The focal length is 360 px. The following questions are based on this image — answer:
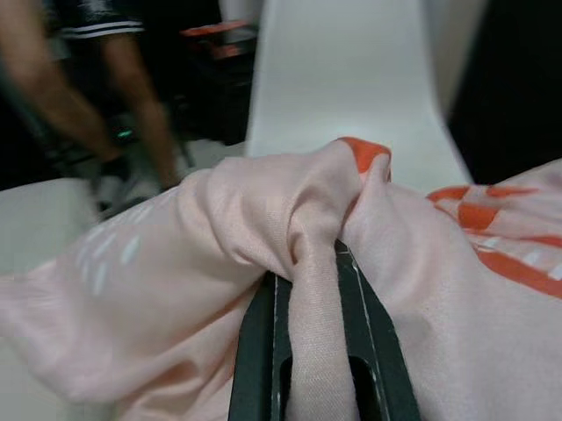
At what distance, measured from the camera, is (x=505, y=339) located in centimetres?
9.5

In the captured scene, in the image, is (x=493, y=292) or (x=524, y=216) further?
(x=524, y=216)

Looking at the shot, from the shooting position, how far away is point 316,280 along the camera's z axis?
0.076 meters

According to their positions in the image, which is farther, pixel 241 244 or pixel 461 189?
pixel 461 189

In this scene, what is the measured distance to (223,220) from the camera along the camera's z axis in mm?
93

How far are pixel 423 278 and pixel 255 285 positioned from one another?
0.156 ft

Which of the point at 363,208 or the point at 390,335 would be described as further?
the point at 363,208

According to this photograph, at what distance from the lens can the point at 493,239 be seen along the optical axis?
0.590ft

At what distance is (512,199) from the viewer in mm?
209

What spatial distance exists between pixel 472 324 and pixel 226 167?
8.3 centimetres

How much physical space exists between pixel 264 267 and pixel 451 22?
93.6 centimetres

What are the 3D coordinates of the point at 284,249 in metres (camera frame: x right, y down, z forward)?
(0.000, 0.009, 0.082)

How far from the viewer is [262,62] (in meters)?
0.725

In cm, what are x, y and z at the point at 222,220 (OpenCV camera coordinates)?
(-1.6, 0.3, 9.3)

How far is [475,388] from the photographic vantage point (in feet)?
0.251

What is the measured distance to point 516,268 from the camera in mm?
143

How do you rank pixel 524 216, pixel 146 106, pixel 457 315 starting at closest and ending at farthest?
pixel 457 315
pixel 524 216
pixel 146 106

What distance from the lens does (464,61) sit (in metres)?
0.897

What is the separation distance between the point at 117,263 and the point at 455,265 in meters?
0.116

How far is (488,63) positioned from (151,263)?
99.5 centimetres

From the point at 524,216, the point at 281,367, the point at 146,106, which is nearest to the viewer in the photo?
the point at 281,367

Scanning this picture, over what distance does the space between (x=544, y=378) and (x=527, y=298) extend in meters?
0.037

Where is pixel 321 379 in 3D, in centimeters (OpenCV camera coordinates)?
(0.7, 3.0, 6.3)
